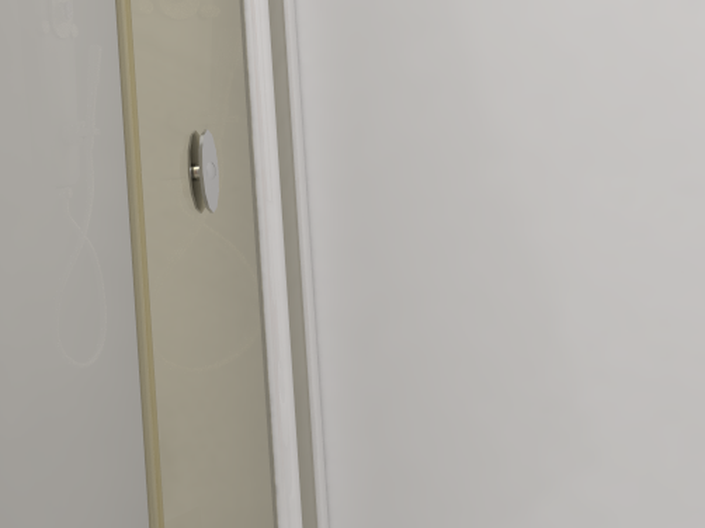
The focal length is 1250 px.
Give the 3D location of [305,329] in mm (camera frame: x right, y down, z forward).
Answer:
(-74, 102, 1977)

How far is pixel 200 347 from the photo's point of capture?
64.2 inches

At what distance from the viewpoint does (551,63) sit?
6.11 feet

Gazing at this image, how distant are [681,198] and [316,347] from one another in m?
0.62

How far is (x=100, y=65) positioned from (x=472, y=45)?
2.16ft

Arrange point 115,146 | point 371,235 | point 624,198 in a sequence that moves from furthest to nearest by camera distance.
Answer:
1. point 115,146
2. point 371,235
3. point 624,198

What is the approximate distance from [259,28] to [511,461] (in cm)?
76

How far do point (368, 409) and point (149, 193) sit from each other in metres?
0.62

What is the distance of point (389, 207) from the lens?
1975 millimetres

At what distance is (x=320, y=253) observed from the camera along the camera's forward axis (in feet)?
6.63

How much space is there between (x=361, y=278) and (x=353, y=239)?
0.21 feet

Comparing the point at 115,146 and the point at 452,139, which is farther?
the point at 115,146

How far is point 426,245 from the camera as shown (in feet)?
6.43

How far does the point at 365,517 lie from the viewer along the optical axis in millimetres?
2034

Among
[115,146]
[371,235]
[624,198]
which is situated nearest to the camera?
[624,198]

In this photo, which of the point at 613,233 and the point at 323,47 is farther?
the point at 323,47

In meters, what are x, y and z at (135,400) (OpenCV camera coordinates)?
(-0.37, 0.23, 2.15)

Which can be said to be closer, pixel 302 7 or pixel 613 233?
pixel 613 233

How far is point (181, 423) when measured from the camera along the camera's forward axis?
1.61 metres

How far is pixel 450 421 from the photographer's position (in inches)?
77.6

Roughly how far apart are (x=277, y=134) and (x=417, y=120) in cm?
23

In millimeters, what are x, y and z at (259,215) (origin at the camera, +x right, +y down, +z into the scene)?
(-133, -69, 1774)

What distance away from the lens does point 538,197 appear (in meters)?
1.89
